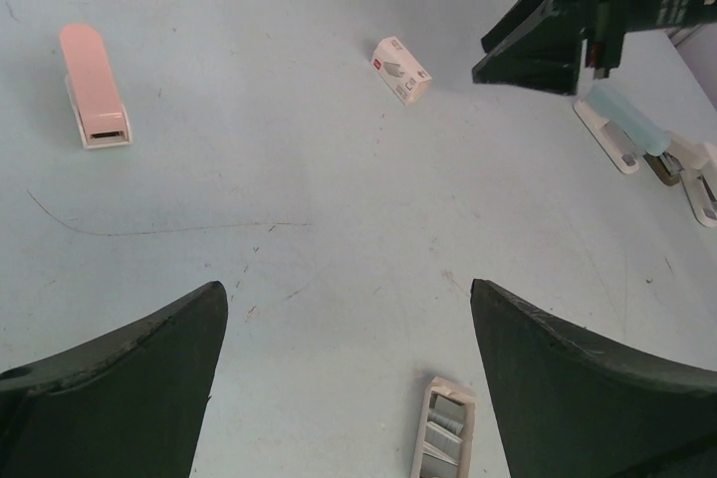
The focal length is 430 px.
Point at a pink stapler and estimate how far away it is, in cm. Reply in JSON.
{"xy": [91, 85], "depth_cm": 24.4}
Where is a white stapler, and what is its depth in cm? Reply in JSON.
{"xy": [686, 163], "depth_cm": 49.0}
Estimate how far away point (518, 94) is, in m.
0.474
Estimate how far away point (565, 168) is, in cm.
44.6
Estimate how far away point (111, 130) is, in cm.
25.4
